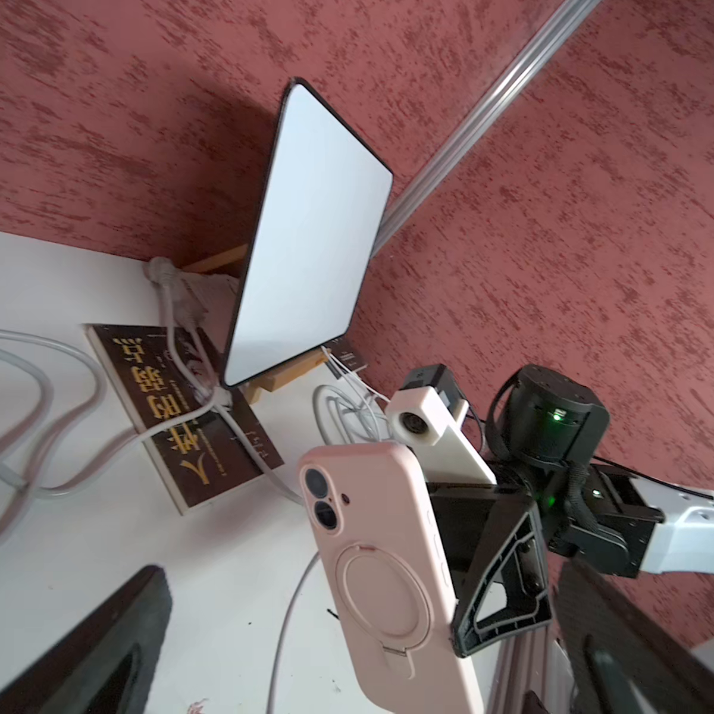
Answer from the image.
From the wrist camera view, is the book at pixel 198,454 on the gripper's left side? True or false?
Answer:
True
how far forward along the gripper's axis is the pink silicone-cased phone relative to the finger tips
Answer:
7.6 cm
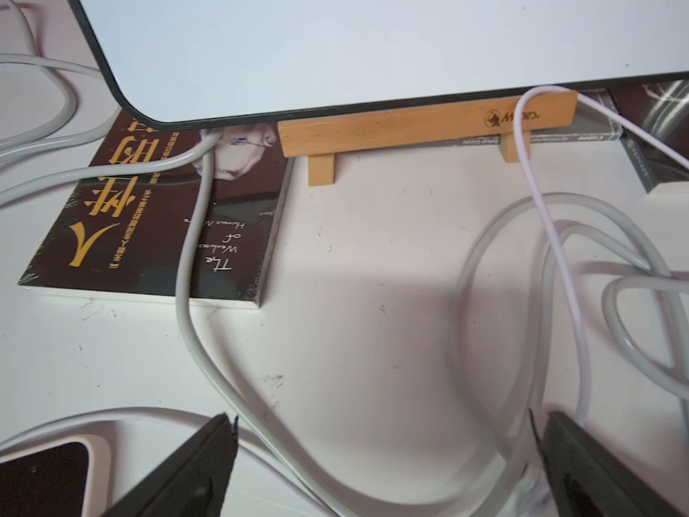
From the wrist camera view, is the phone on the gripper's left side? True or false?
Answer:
True
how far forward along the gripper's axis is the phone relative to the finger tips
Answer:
2.2 cm
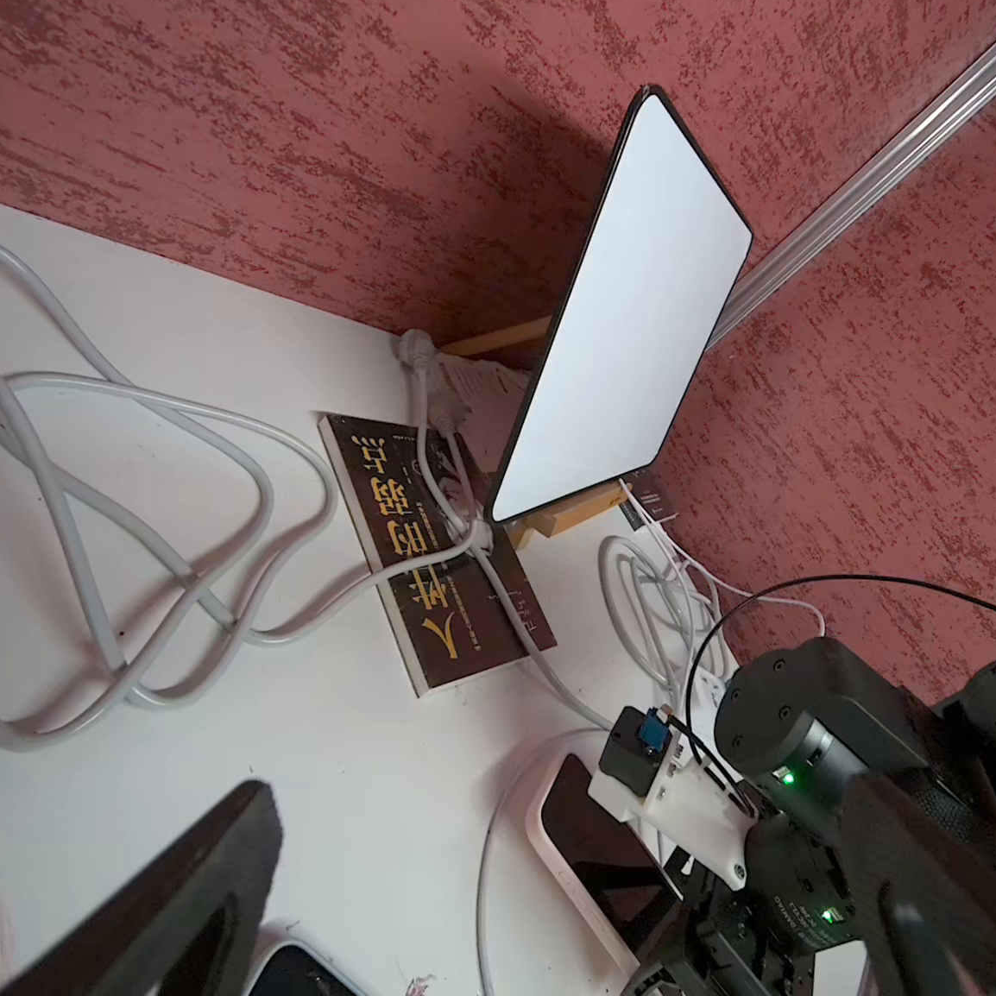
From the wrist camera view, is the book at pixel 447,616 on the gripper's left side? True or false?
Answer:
True
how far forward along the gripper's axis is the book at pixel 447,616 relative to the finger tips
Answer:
26.3 cm
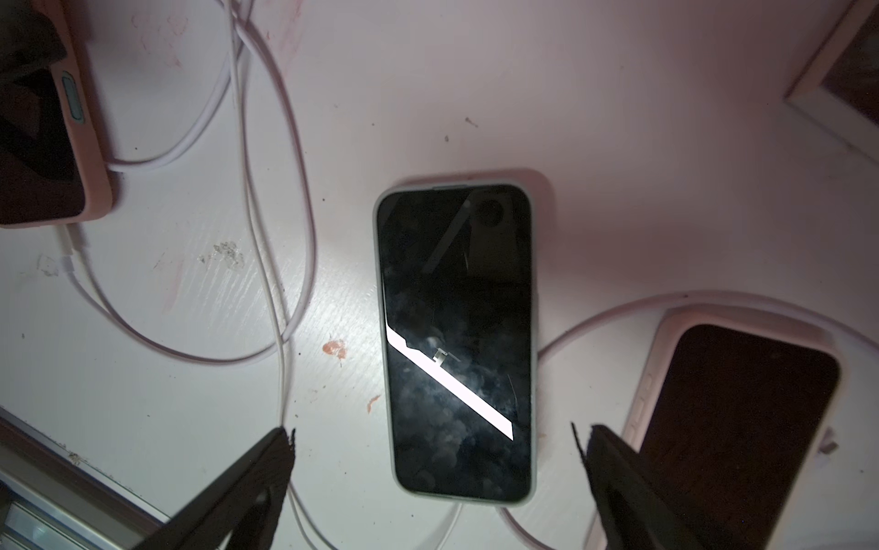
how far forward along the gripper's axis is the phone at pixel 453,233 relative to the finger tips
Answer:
6.7 cm
